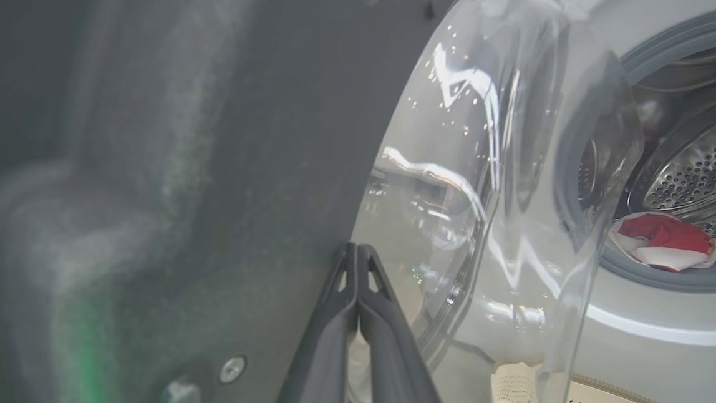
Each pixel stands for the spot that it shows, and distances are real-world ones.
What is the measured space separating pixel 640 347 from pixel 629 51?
15.91 inches

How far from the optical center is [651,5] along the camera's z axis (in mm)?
310

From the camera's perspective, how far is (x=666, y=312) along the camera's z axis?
400 mm

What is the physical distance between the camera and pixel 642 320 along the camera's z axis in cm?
41.4

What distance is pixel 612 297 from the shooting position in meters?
0.426

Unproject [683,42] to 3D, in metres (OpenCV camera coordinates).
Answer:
(0.331, -0.164, 0.308)

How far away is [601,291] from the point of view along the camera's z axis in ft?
1.418

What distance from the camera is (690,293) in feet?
1.254

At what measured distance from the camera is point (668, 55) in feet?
1.039

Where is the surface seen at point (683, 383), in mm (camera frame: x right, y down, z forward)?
(479, 265, 415)

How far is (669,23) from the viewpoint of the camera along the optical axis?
30.8 cm

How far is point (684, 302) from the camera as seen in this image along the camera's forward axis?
1.270 feet

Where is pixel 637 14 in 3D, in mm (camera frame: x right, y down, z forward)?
(289, -195, 317)
